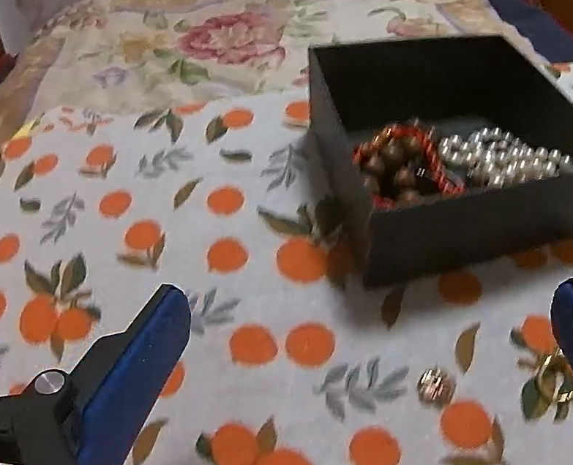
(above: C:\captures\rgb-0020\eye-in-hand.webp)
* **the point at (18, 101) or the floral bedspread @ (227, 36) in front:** point at (18, 101)
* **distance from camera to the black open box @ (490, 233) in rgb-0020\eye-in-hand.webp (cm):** 18.4
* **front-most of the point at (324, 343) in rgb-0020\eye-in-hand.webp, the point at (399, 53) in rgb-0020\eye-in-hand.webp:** point at (324, 343) in rgb-0020\eye-in-hand.webp
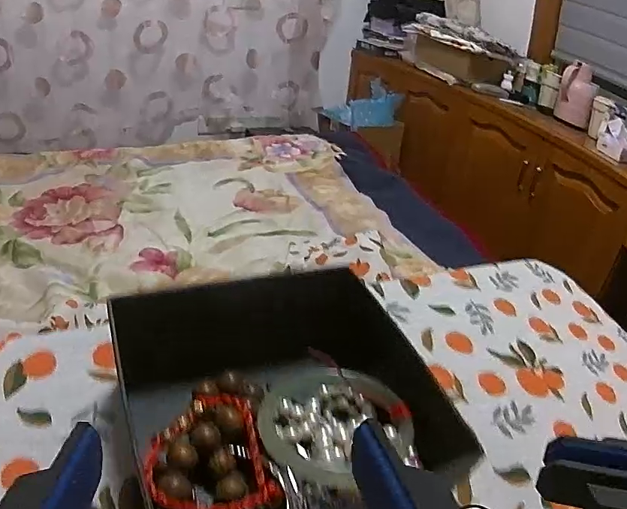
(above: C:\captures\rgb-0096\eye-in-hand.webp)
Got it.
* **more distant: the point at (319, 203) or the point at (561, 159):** point at (561, 159)
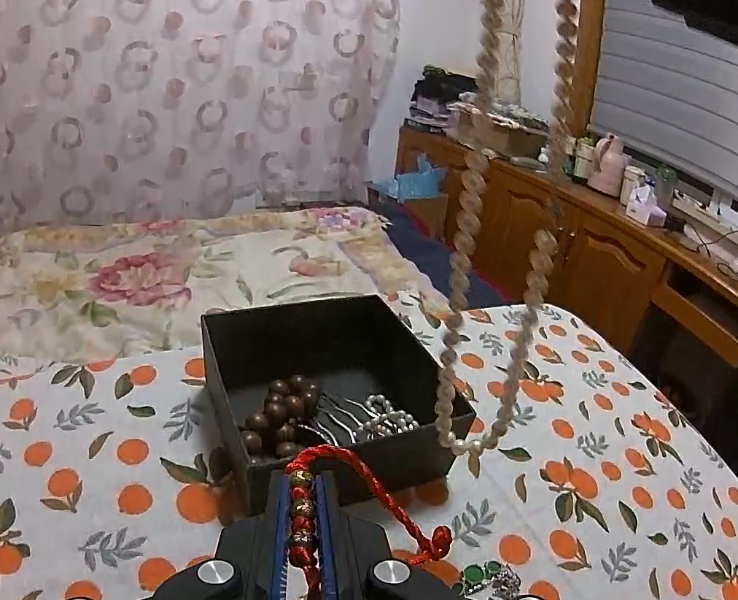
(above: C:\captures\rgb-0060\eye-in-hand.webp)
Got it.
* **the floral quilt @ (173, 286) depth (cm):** 97.4
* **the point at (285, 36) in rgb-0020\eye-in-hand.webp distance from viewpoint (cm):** 97.3
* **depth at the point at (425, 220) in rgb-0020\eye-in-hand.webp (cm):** 16.8
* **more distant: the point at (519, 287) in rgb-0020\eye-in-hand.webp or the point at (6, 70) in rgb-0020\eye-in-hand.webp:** point at (6, 70) in rgb-0020\eye-in-hand.webp
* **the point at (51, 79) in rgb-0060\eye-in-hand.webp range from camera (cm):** 137.1
